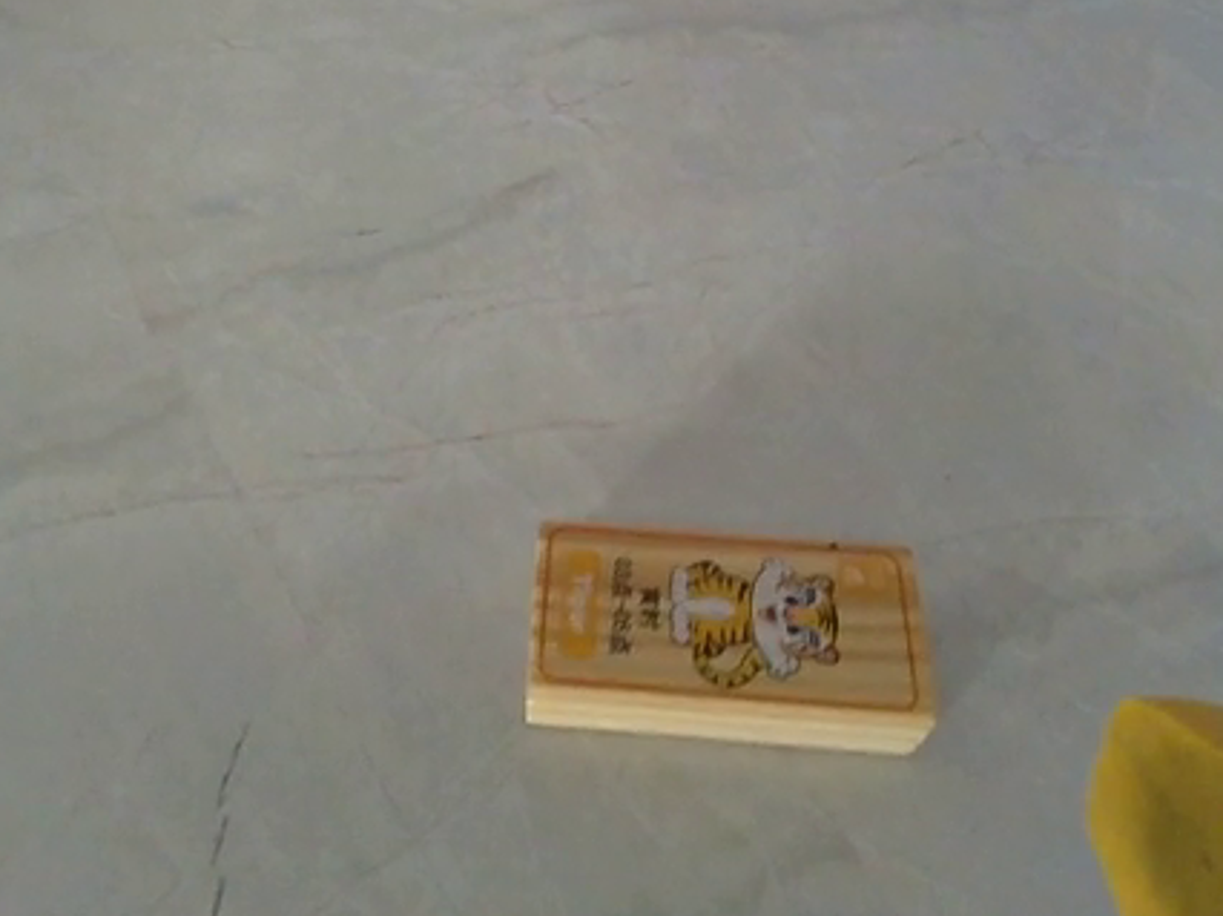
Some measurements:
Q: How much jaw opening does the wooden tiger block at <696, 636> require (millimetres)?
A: about 32 mm
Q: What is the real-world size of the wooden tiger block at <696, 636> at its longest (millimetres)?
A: about 60 mm
